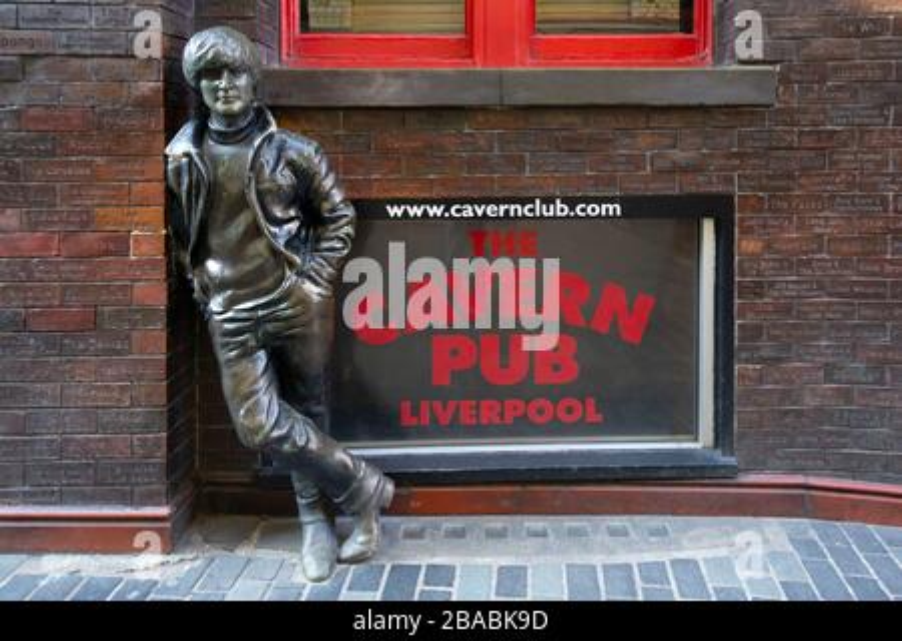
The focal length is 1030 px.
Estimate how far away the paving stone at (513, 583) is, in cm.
422.3
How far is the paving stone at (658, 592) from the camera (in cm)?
409.0
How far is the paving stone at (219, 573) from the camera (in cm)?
434.0
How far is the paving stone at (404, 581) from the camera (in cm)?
423.8
